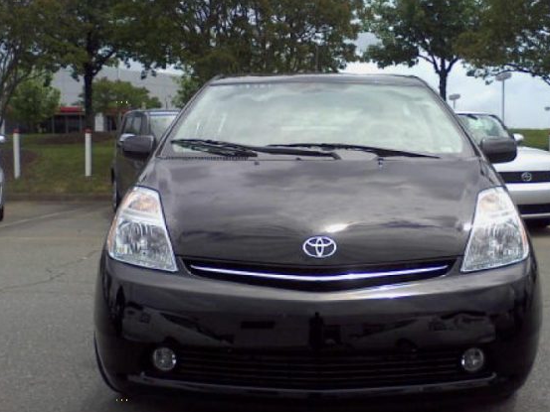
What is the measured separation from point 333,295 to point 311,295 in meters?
0.08

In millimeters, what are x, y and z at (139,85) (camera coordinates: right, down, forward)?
(-13467, -12013, 76490)

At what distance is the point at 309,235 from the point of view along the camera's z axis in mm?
3058

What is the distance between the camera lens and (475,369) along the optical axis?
295 centimetres

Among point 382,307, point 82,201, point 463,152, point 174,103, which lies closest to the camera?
point 382,307

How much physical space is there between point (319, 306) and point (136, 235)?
89cm

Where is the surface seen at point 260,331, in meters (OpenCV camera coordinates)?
(-0.06, 0.47, 2.87)

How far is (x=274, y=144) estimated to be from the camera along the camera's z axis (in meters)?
4.08

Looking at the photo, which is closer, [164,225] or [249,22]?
[164,225]

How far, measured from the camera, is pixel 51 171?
57.1ft

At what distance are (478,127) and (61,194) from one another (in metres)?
8.57

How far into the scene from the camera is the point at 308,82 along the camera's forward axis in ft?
15.4

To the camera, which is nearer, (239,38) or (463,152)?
(463,152)

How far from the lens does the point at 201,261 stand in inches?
120

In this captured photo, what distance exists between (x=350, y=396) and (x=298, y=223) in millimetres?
722

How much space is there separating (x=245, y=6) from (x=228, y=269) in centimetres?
1435

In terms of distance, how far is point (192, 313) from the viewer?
2926mm

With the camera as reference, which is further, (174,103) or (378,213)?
(174,103)

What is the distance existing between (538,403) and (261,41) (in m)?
14.0

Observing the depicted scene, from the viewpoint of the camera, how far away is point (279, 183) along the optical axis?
3.45 m

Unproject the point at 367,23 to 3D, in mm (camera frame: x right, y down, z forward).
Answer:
(3213, -6358, 26196)

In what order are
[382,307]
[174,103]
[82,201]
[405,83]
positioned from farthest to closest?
[174,103]
[82,201]
[405,83]
[382,307]

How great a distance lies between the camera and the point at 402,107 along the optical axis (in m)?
4.43
